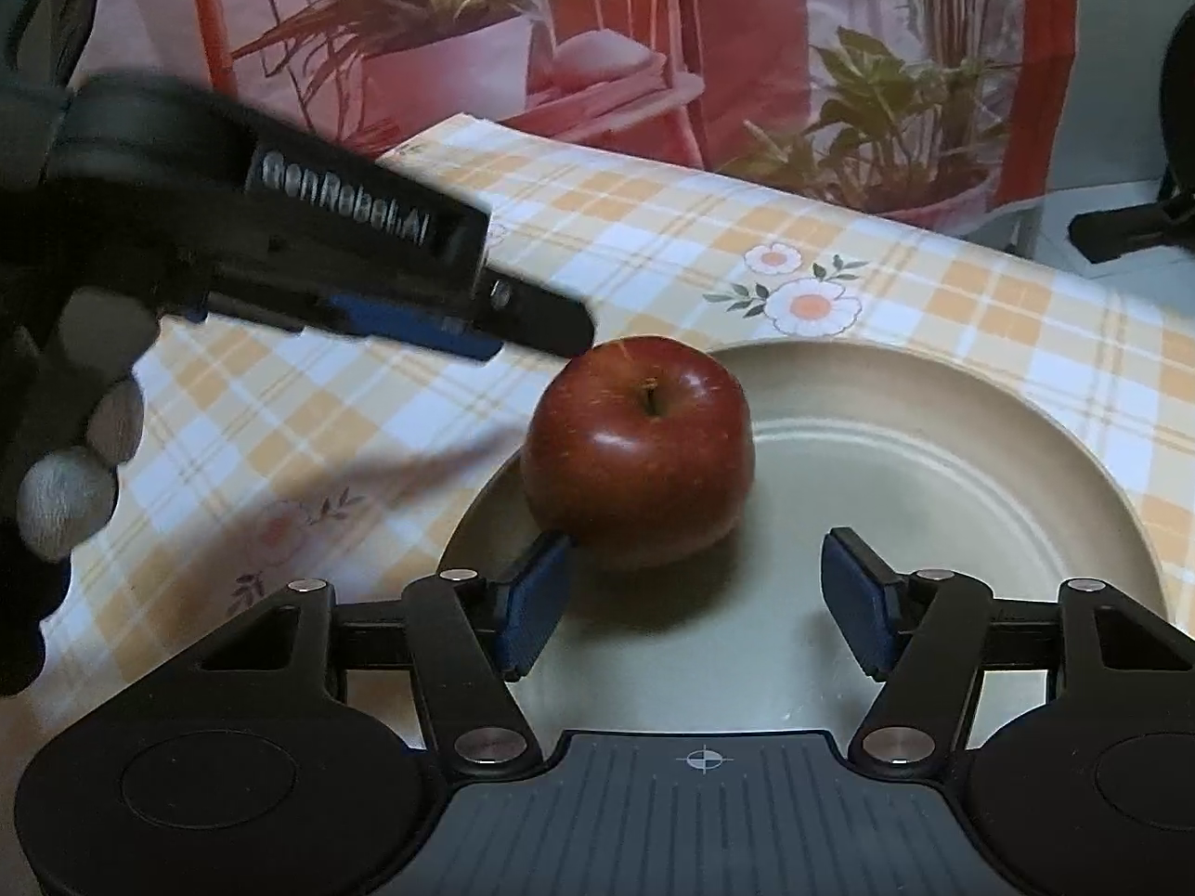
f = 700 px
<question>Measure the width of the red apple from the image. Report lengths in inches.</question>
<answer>2.0in</answer>
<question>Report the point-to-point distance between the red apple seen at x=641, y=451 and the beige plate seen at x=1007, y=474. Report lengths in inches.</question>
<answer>4.9in</answer>
